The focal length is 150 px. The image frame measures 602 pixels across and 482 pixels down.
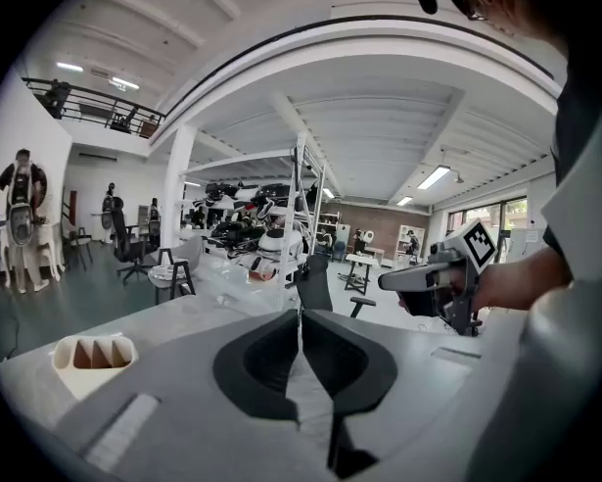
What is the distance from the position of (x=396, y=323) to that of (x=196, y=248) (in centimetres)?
309.3

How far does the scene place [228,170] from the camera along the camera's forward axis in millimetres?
1568

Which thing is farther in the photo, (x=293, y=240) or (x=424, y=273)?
(x=293, y=240)

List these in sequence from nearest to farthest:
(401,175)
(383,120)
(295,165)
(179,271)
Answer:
1. (295,165)
2. (179,271)
3. (383,120)
4. (401,175)

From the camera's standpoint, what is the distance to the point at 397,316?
2.276m

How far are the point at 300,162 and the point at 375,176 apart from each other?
355.2 cm

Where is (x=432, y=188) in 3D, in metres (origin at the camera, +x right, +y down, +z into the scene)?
(3.712, -1.471, 3.235)

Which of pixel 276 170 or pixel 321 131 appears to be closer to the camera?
pixel 276 170

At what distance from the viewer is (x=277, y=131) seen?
2.314 metres

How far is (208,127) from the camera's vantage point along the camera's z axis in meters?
2.148

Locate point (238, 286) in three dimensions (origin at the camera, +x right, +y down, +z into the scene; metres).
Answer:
(-0.669, 0.490, 1.479)

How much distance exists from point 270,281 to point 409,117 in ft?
9.049

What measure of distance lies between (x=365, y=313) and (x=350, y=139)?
3.115m

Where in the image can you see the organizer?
[91, 358]

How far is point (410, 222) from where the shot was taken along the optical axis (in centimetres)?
457.9

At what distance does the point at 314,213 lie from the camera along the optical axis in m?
1.519

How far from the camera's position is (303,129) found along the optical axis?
201.9 centimetres

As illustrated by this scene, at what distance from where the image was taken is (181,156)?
172.9cm
